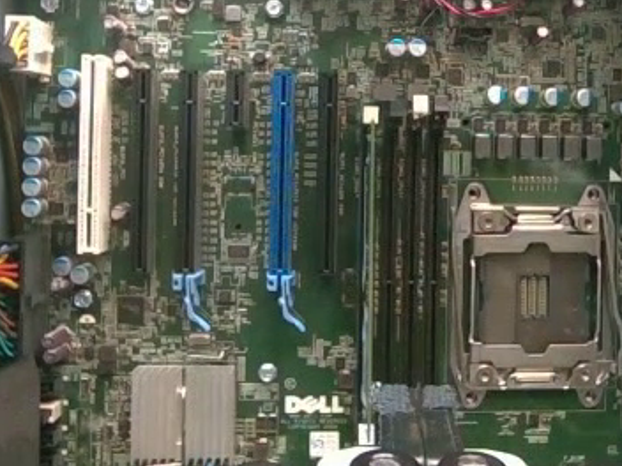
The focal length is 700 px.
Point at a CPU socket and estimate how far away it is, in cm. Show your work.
Location: (530, 309)
Edge pixels: (533, 205), (533, 389)
Size in pixels = 389 - 205 = 184 px
Physical size ≈ 8.5 cm
Distance = focal length * physical size / size in pixels = 700 * 8.5 / 184 = 32.3 cm
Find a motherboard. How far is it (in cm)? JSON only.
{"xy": [322, 198], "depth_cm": 31.5}
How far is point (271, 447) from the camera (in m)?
0.318
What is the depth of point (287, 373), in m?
0.319
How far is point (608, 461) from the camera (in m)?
0.327
